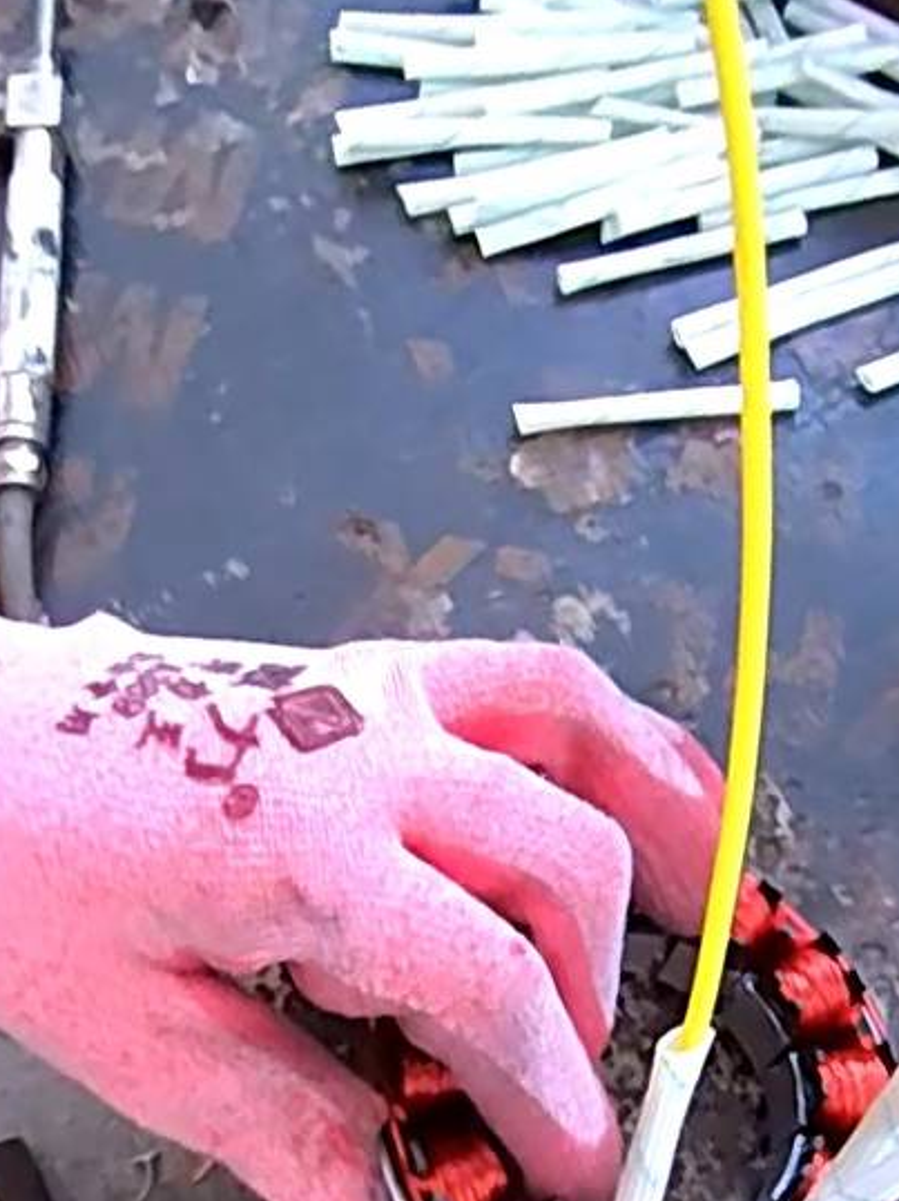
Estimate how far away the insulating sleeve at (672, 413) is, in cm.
28.9
